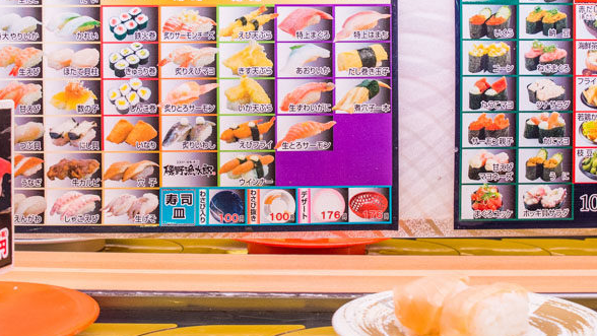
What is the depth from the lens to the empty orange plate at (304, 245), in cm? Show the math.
Edge pixels: (241, 241), (383, 239)
Real span parallel to the image plane ≈ 14.4 cm
Apparent span = √((383 - 241)² + (241 - 239)²) = 142 px
Focal length ≈ 880 px
Distance from the camera = focal length × real span / apparent span = 880 × 14.4 / 142 = 89.2 cm
